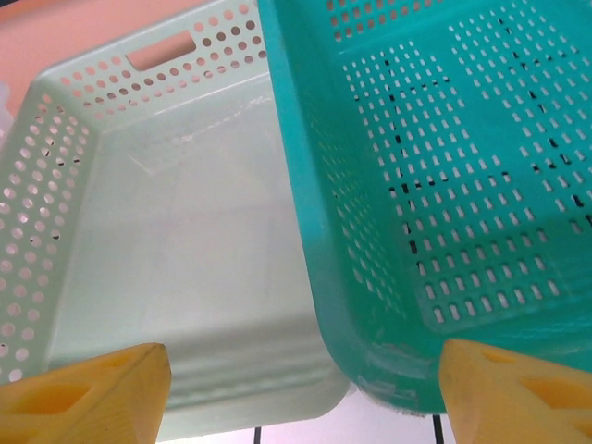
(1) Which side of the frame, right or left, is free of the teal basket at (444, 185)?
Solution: left
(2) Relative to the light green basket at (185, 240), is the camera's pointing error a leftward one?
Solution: no
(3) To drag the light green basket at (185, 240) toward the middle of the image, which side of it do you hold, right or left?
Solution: right
